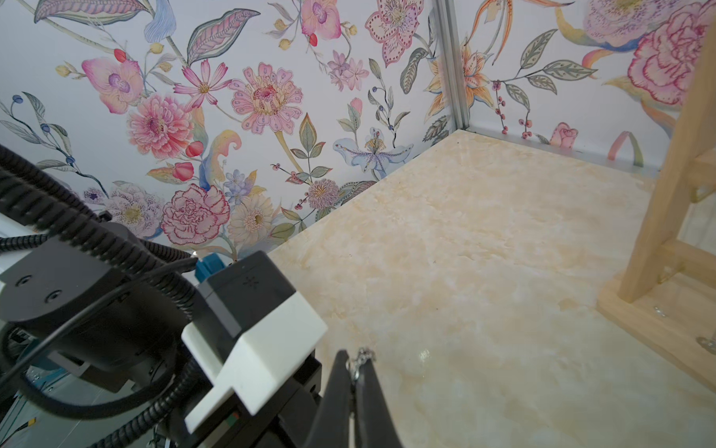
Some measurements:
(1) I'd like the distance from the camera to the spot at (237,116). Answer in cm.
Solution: I'd estimate 56.4 cm.
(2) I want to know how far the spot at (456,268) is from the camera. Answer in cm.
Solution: Approximately 43.7 cm.
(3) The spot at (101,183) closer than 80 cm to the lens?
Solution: Yes.
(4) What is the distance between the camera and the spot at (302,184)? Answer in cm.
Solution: Close to 69.2 cm.
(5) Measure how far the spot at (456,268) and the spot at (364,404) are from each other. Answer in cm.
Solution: approx 39.9 cm
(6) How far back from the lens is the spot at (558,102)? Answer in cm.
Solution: Somewhere near 52.6 cm.
